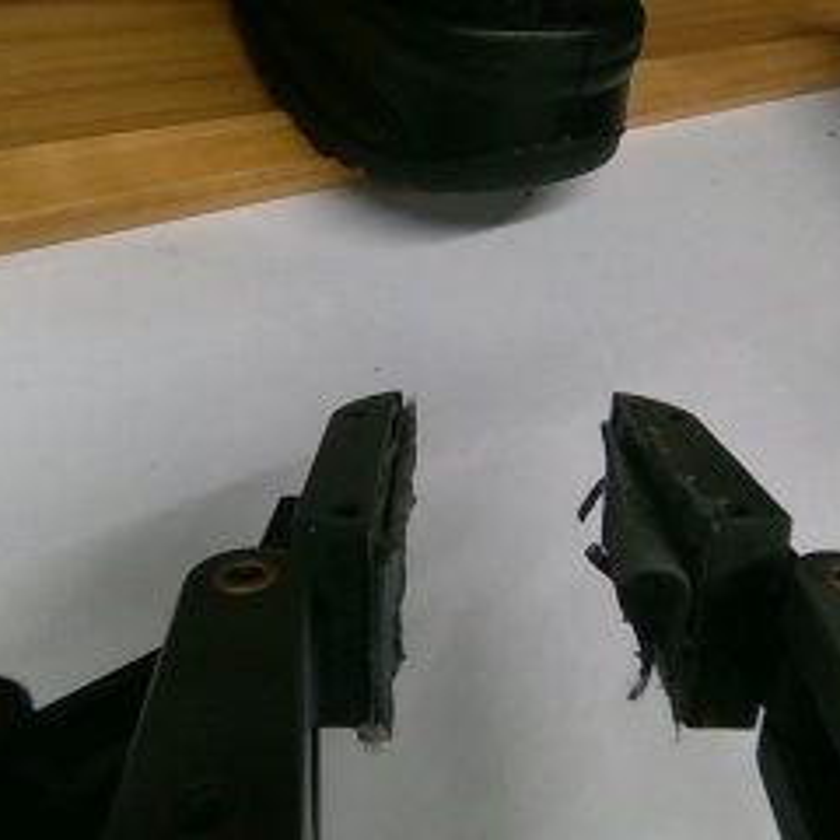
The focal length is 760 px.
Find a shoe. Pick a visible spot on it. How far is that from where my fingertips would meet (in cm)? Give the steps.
Where the fingertips would meet: pixel (513, 463), depth ≈ 11.2 cm
Shoe: pixel (456, 96), depth ≈ 16.0 cm
Ahead = object depth - fingertip depth = 16.0 - 11.2 = 4.8 cm
Right of the fingertips ≈ -0.7 cm
Down from the fingertips ≈ -7.5 cm
Distance = √(ahead² + right² + down²) = √(4.8² + (-0.7)² + (-7.5)²) = 8.9 cm
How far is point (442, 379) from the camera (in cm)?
16.8
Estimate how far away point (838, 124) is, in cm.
28.4
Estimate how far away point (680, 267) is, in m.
0.211
